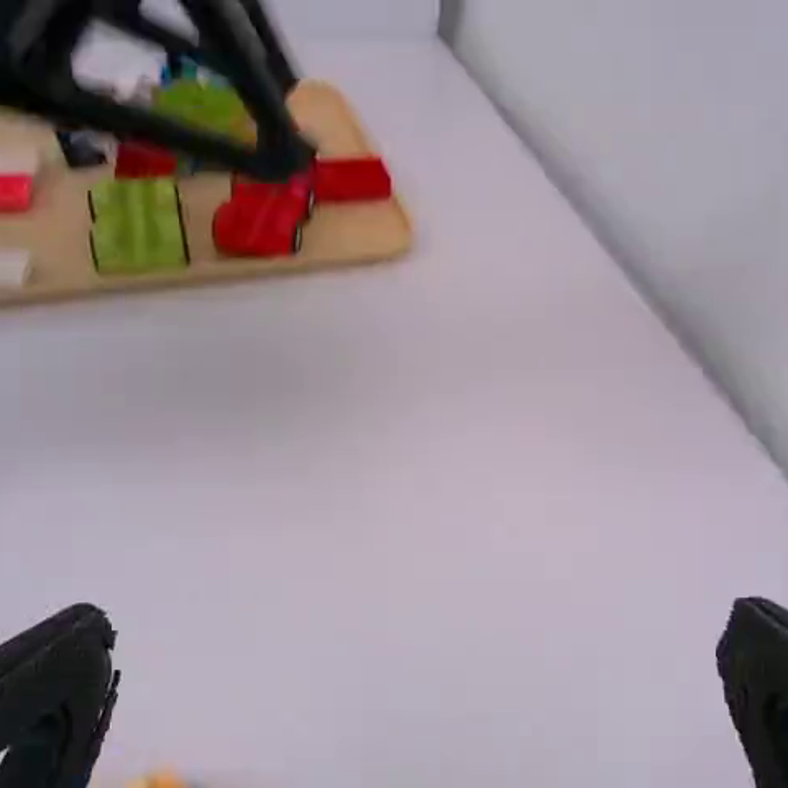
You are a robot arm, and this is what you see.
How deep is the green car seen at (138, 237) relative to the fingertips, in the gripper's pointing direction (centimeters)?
37.4 cm
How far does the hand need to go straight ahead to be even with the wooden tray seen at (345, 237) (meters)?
0.441 m
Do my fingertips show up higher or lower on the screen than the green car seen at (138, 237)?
Lower
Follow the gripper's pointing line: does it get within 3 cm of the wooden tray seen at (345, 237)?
No
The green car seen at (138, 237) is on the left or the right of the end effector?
Left
